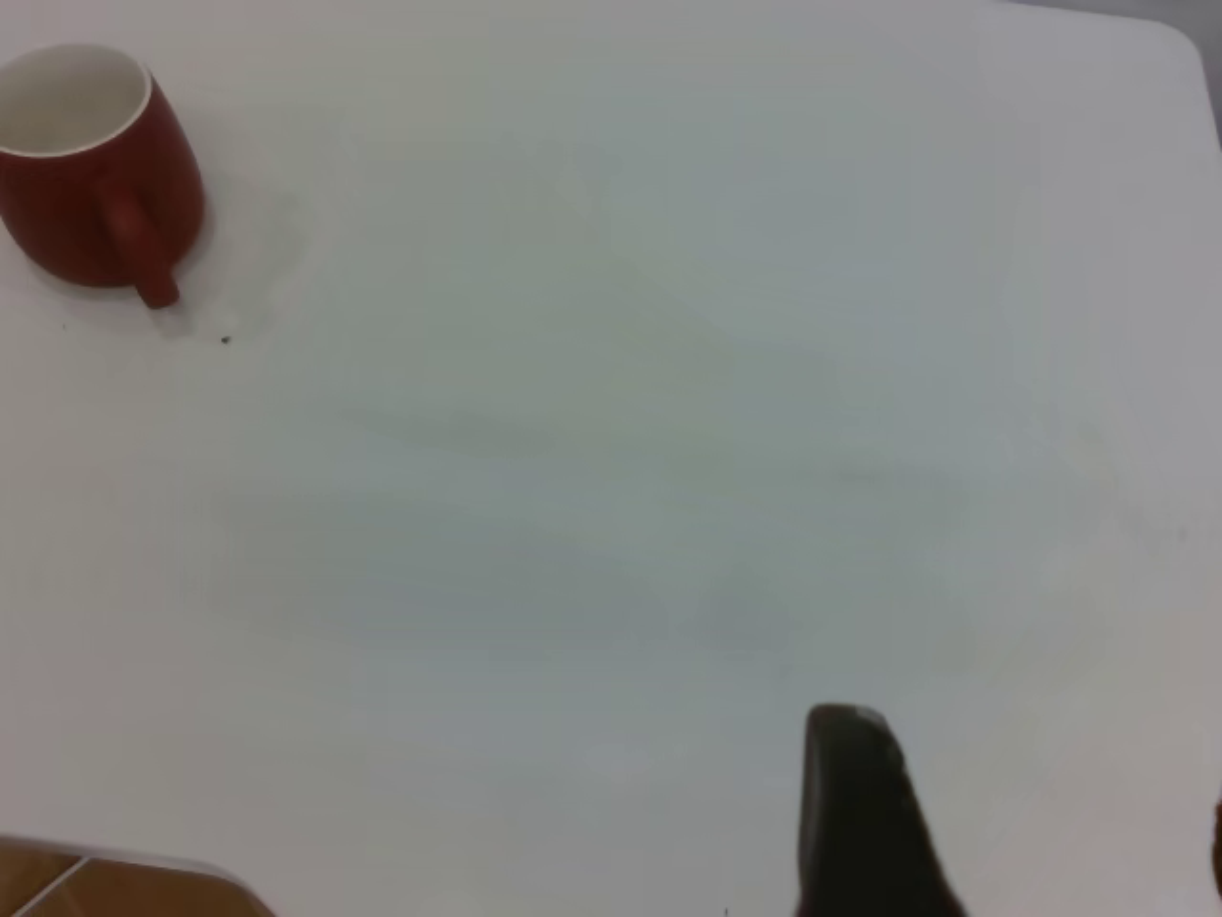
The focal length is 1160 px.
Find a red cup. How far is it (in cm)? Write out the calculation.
Pixel: (100, 172)
Endpoints: (102, 48), (102, 285)
Size in the image = 285 - 48 = 237 px
Physical size ≈ 10.7 cm
Depth = focal length · physical size / size in the image = 1160 · 10.7 / 237 = 52.4 cm
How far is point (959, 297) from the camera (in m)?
0.579
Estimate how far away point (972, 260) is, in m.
0.591
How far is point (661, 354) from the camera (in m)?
0.559
